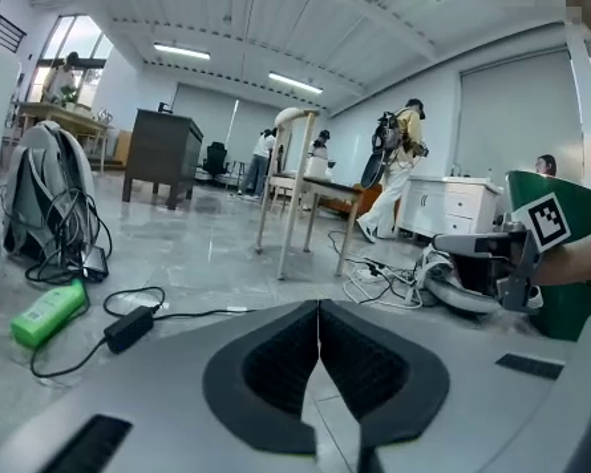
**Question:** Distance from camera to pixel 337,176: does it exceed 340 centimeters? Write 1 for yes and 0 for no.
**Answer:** 1

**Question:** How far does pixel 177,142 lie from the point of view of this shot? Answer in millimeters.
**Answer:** about 1408 millimeters

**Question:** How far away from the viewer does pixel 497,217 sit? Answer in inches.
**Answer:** about 63.2 inches

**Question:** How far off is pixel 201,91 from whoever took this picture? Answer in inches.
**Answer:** about 153.4 inches

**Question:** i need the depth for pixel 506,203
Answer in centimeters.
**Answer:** about 151.7 centimeters

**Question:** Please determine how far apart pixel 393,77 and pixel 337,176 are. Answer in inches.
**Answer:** about 98.7 inches

